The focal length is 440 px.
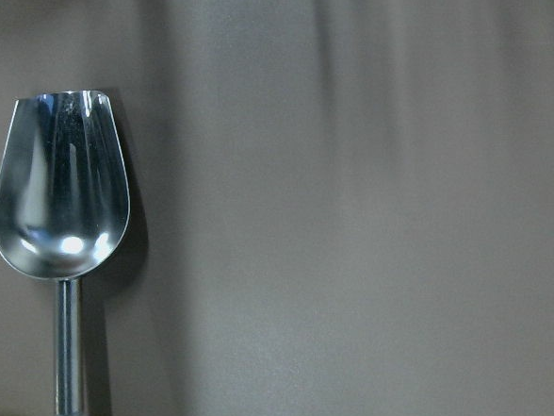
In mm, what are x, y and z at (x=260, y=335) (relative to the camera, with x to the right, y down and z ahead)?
(-13, 100, 343)

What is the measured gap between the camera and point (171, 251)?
34.4 centimetres

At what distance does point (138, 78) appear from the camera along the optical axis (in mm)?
345

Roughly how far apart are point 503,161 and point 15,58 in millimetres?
396

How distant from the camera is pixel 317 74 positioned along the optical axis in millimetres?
346

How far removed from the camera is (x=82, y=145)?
32.1cm

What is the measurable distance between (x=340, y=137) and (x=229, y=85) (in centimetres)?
9.7

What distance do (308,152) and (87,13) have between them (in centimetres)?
20.6

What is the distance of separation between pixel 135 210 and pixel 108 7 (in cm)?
16.2

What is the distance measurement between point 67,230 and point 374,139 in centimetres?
23.9

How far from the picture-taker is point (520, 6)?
34.7 cm

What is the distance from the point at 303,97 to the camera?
0.346m

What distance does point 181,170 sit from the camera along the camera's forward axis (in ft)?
1.131

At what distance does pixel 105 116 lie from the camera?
1.078 ft

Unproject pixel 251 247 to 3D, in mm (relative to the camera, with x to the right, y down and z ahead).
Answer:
(-20, 31, 345)

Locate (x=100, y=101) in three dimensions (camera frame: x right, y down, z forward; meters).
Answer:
(-0.133, -0.080, 0.330)

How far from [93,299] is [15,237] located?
0.248 feet

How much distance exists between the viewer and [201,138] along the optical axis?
34.5 cm
